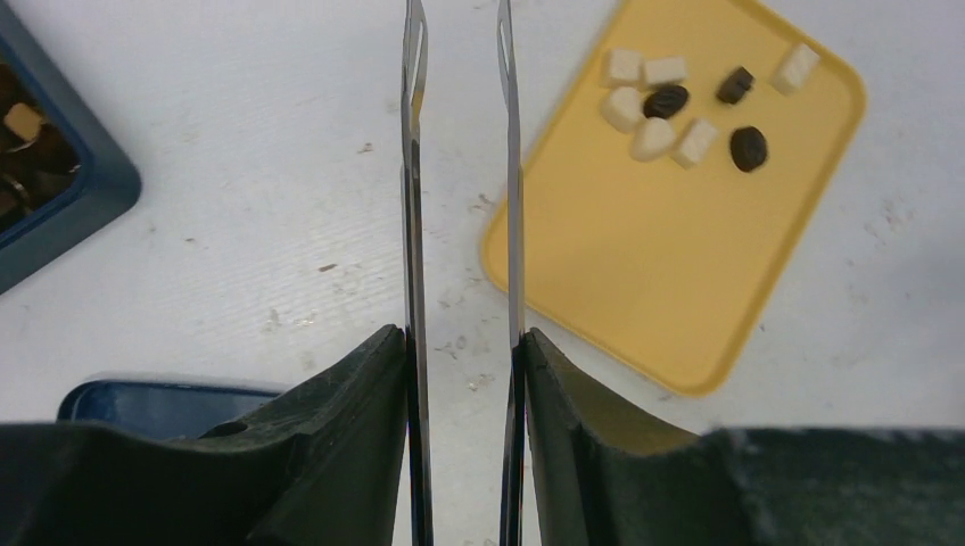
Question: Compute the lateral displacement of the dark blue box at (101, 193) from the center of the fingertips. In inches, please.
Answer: left by 9.1 in

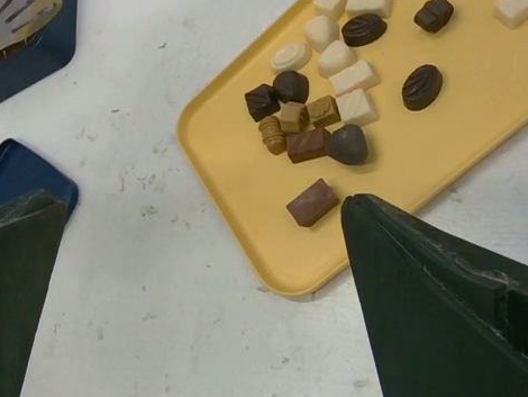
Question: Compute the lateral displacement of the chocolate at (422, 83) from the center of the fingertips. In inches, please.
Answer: right by 6.3 in

